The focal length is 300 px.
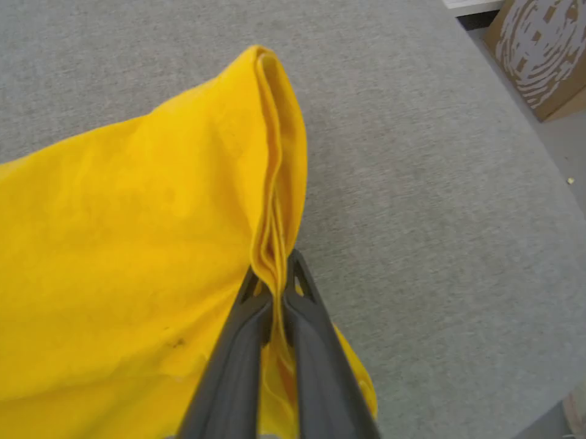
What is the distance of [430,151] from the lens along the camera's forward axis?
0.167 meters

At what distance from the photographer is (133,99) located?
0.152 meters

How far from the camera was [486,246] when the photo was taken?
157mm

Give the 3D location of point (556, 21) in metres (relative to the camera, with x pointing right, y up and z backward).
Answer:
(0.477, 0.360, -0.532)

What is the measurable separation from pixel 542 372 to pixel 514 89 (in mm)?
705

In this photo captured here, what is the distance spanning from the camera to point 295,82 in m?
0.168

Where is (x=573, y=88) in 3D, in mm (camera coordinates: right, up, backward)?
(513, 240, -545)

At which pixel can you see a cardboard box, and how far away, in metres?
[561,55], 0.546 metres

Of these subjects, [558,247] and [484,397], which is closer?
[484,397]

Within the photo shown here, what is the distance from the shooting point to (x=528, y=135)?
0.605 ft

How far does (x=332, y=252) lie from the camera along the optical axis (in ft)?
0.469

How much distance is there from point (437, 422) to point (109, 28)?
0.271 m

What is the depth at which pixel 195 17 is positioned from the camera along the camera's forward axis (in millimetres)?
176

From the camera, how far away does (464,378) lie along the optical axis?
14.2 centimetres

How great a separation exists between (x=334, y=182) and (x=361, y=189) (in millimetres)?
14

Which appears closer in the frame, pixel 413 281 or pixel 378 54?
pixel 413 281

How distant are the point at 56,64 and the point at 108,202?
98 millimetres

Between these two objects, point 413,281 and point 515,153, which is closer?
point 413,281
